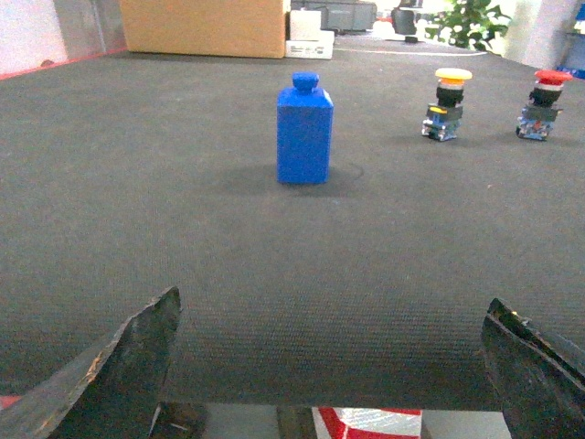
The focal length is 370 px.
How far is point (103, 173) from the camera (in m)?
0.349
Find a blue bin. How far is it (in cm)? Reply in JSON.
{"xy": [303, 105], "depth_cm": 30.0}
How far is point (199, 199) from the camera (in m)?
0.309
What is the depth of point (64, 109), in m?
0.540
